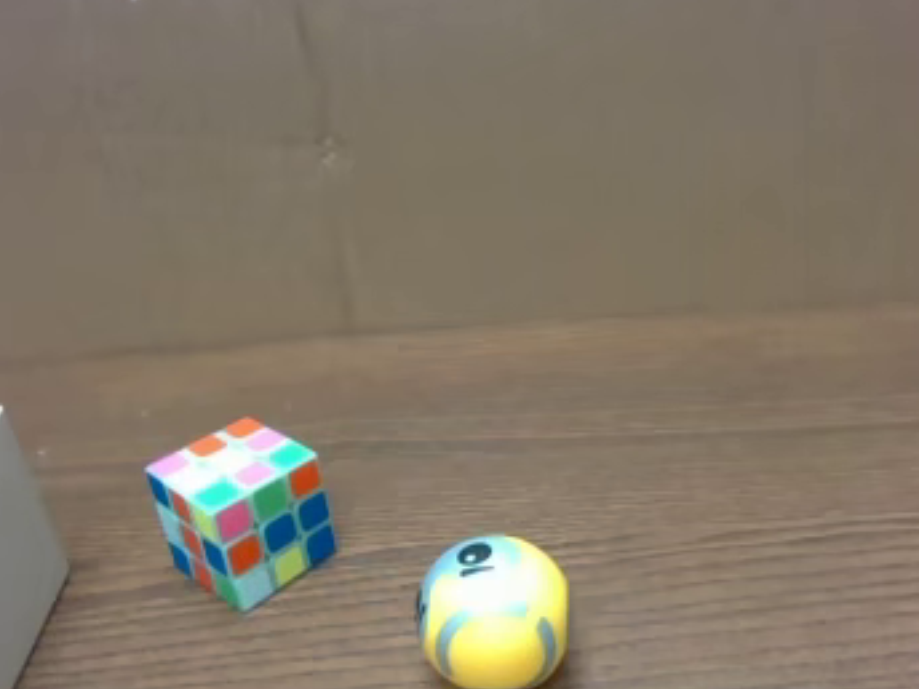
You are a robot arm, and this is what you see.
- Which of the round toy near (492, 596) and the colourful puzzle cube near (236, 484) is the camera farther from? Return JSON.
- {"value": "colourful puzzle cube"}
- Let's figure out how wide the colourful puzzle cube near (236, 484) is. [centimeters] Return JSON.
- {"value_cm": 7.7}
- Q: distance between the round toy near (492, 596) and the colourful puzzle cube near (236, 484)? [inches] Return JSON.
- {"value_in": 5.1}
